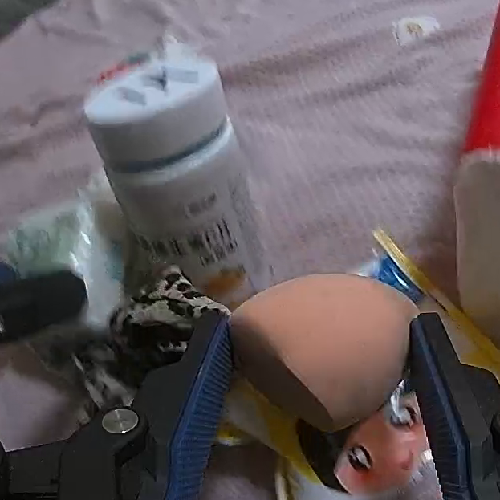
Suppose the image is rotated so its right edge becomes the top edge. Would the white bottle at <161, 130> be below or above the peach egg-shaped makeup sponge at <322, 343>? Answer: below
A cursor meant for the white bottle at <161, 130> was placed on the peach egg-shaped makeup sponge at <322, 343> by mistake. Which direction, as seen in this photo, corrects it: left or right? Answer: left
